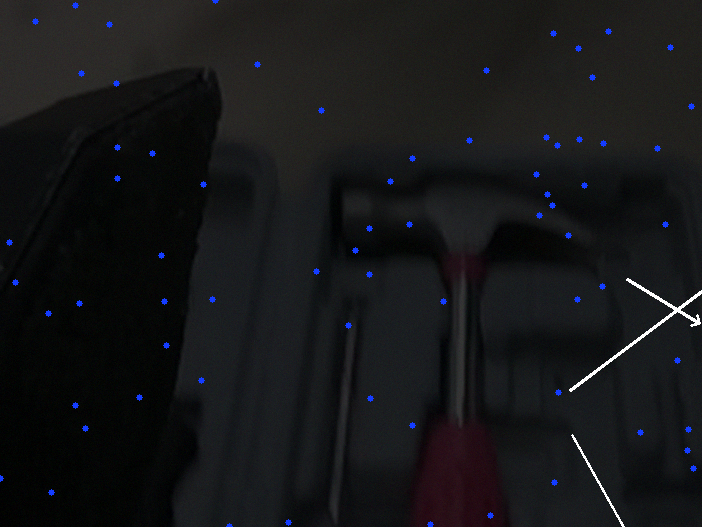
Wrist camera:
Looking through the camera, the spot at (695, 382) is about 26.4 cm away.
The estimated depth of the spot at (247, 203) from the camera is 29.6 cm.
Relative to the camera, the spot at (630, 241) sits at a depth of 29.7 cm.
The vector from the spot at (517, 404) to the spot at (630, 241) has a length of 6.3 cm.
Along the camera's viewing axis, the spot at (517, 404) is 26.7 cm out.
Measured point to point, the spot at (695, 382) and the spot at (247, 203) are 12.8 cm apart.
